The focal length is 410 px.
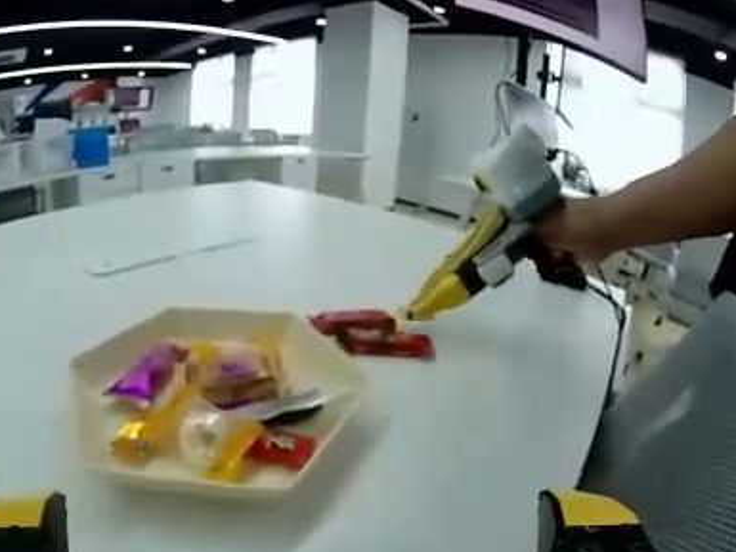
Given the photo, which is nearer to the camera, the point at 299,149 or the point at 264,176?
the point at 264,176

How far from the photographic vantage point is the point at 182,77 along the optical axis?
5473 millimetres

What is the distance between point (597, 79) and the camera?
3467 mm

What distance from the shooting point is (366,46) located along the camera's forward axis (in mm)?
3834

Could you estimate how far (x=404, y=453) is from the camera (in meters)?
0.256

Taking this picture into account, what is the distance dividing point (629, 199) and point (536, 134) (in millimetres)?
113

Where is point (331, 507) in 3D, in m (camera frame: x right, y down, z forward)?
(-0.017, 0.132, 0.204)

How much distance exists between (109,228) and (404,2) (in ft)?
14.957

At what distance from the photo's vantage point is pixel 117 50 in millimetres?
4916

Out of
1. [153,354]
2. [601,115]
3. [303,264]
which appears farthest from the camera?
[601,115]

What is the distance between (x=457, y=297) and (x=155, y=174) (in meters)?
2.472

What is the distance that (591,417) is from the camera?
318mm

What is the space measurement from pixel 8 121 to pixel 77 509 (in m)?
7.099

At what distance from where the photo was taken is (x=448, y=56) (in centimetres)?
447.6

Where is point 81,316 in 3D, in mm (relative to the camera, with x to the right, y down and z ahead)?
(-312, 37, 361)

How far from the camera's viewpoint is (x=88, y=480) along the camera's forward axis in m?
0.177

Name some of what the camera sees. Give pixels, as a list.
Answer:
- tray [322,436]

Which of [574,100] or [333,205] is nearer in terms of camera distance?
[333,205]
